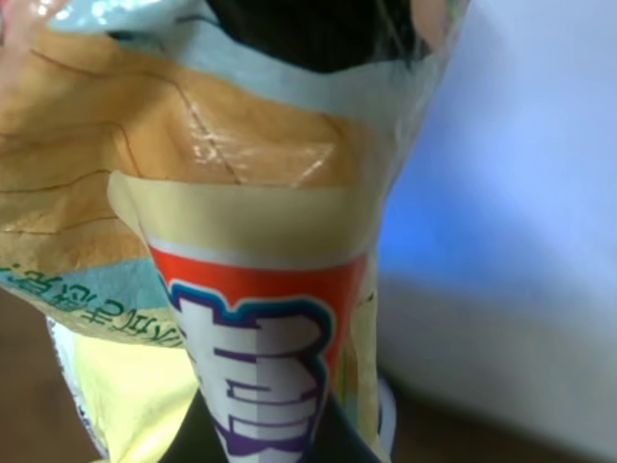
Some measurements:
Say the depth of the point at (579, 43).
A. 0.106 m
B. 0.305 m
C. 0.180 m
D. 0.517 m
C.

What's the camera's distance to the point at (519, 259)?
A. 0.502 m
B. 0.241 m
C. 1.043 m
B.

What's the length of the vector from the point at (519, 259) to the point at (463, 259)?
A. 0.079 m
B. 0.046 m
C. 0.027 m
D. 0.137 m
C.

Tell me the distance from the viewpoint to the point at (463, 259).
A. 0.549 m
B. 0.257 m
C. 1.174 m
B.

